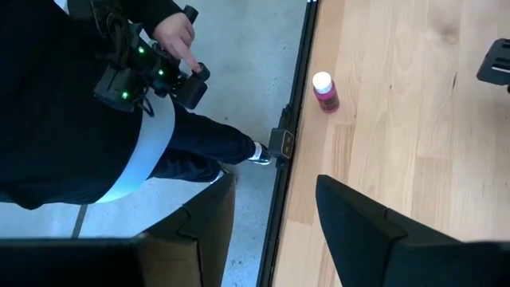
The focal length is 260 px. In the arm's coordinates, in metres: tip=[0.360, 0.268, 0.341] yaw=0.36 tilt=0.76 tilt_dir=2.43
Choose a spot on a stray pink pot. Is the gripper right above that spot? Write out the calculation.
Stray pink pot: pixel (324, 91)
Spot straight below the gripper: (350, 210)
Gap right in the picture ≈ -0.013 m
Gap up in the picture ≈ 0.172 m
Picture right, in the arm's axes = (cos(yaw), sin(yaw)) = (cos(0.36), sin(0.36)) = (0.936, 0.352)
Picture up, in the arm's axes = (-sin(yaw), cos(yaw)) = (-0.352, 0.936)
Move = gap right * picture right + gap up * picture up = -0.013 * (0.936, 0.352) + 0.172 * (-0.352, 0.936) = (-0.073, 0.156) m
New position = tip + move = (0.360, 0.268) + (-0.073, 0.156) = (0.287, 0.424) m
Distance to move = sqrt((-0.073)^2 + 0.156^2) = 0.172 m
Lined up (within 0.02 m)? 0.172 >= 0.02, so no
